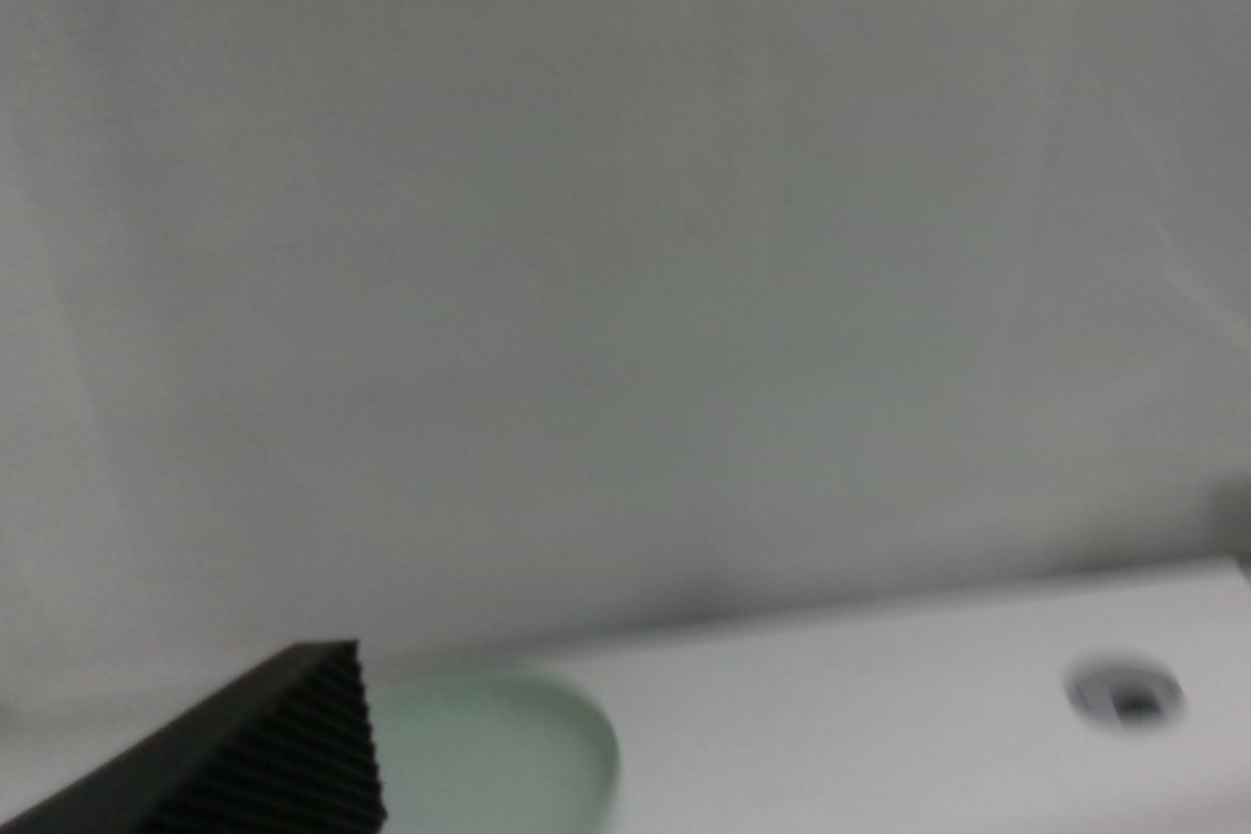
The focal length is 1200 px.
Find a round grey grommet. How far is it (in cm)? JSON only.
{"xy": [1127, 691], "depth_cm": 60.3}
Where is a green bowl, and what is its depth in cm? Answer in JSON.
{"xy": [495, 742], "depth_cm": 60.7}
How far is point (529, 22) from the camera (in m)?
0.545
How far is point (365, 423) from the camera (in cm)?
62.1
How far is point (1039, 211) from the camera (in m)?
0.639
